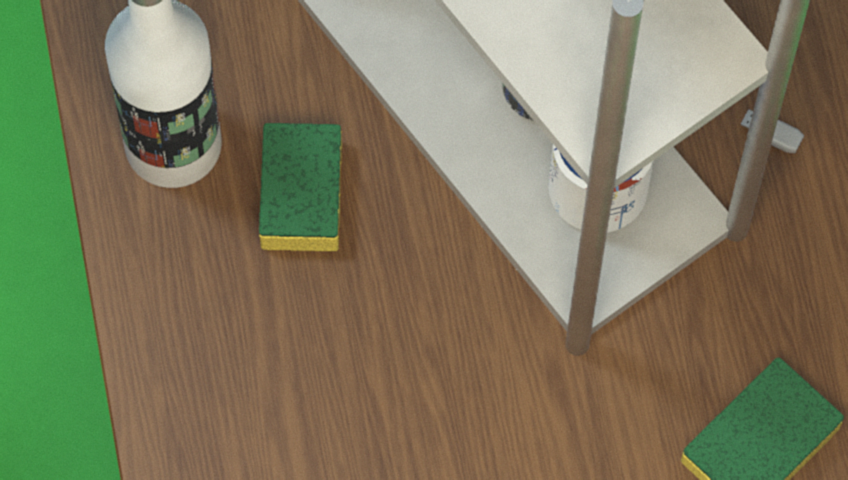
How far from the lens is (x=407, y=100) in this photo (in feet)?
8.65

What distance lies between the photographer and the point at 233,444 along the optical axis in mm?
2550

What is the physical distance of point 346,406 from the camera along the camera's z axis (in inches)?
100.86

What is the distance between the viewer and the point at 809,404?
253.6 centimetres

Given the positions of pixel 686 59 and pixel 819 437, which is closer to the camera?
pixel 686 59

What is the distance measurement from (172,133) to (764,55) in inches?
18.59

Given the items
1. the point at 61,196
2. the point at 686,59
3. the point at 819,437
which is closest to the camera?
the point at 686,59

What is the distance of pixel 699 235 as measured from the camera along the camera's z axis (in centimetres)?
259.7

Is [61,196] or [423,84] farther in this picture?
[61,196]

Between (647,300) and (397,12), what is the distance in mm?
306

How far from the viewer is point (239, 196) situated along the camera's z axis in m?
2.62

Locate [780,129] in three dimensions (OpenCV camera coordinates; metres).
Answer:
(0.279, -0.086, 2.635)

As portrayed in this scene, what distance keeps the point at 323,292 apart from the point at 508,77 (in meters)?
0.35

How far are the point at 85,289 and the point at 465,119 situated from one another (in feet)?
3.10

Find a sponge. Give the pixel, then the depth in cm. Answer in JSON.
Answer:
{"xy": [764, 430], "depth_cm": 252.8}

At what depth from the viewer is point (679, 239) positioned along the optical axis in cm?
259.6

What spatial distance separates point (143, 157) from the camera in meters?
2.58

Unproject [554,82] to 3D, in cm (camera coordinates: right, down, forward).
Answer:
(9.0, -10.8, 231.4)
